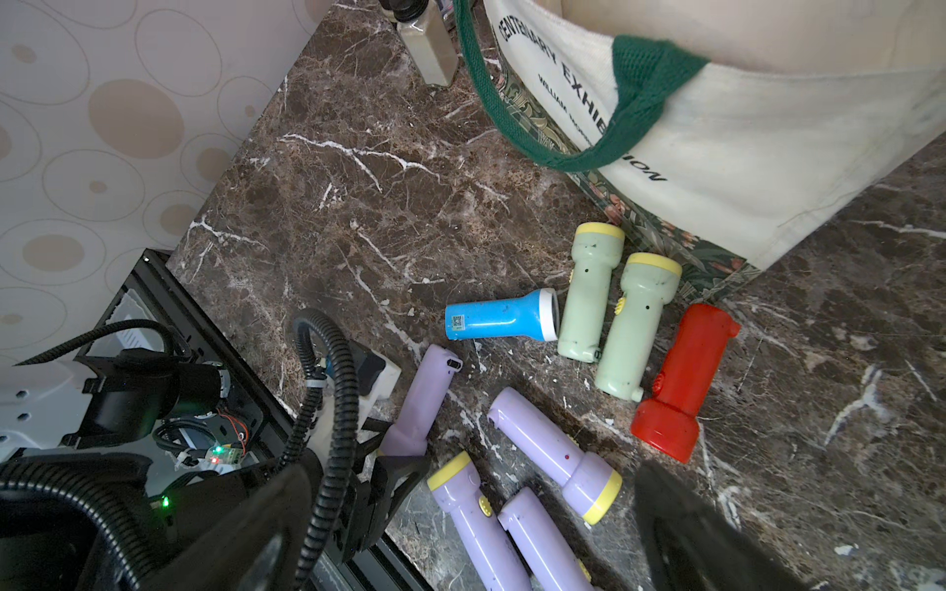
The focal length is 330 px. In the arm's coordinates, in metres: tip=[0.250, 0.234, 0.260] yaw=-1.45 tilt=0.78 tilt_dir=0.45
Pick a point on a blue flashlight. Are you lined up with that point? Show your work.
Blue flashlight: at (520, 316)
Spot straight below the gripper: (546, 420)
Error right in the picture ≈ -0.020 m
Error up in the picture ≈ 0.088 m
Picture right, in the arm's axes = (cos(yaw), sin(yaw)) = (cos(-1.45), sin(-1.45)) = (0.121, -0.993)
Picture up, in the arm's axes = (-sin(yaw), cos(yaw)) = (0.993, 0.121)
Move = error right × picture right + error up × picture up = -0.020 × (0.121, -0.993) + 0.088 × (0.993, 0.121) = (0.085, 0.031) m
New position = tip + move = (0.250, 0.234) + (0.085, 0.031) = (0.335, 0.265) m
Length of the move = √(0.085² + 0.031²) = 0.090 m
Lined up (within 0.02 m)? 0.090 ≥ 0.02, so no
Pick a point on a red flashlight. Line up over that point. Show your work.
Red flashlight: at (665, 425)
Spot straight below the gripper: (546, 420)
Error right in the picture ≈ 0.093 m
Error up in the picture ≈ 0.001 m
Picture right, in the arm's axes = (cos(yaw), sin(yaw)) = (cos(-1.45), sin(-1.45)) = (0.121, -0.993)
Picture up, in the arm's axes = (-sin(yaw), cos(yaw)) = (0.993, 0.121)
Move = error right × picture right + error up × picture up = 0.093 × (0.121, -0.993) + 0.001 × (0.993, 0.121) = (0.012, -0.092) m
New position = tip + move = (0.250, 0.234) + (0.012, -0.092) = (0.262, 0.142) m
Length of the move = √(0.012² + (-0.092)²) = 0.093 m
Lined up already (within 0.02 m)? 0.093 ≥ 0.02, so no
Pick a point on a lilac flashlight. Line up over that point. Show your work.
Lilac flashlight: at (589, 481)
Spot straight below the gripper: (546, 420)
Error right in the picture ≈ 0.032 m
Error up in the picture ≈ -0.041 m
Picture right, in the arm's axes = (cos(yaw), sin(yaw)) = (cos(-1.45), sin(-1.45)) = (0.121, -0.993)
Picture up, in the arm's axes = (-sin(yaw), cos(yaw)) = (0.993, 0.121)
Move = error right × picture right + error up × picture up = 0.032 × (0.121, -0.993) + (-0.041) × (0.993, 0.121) = (-0.037, -0.037) m
New position = tip + move = (0.250, 0.234) + (-0.037, -0.037) = (0.213, 0.197) m
Length of the move = √((-0.037)² + (-0.037)²) = 0.052 m
Lined up already (within 0.02 m)? 0.052 ≥ 0.02, so no
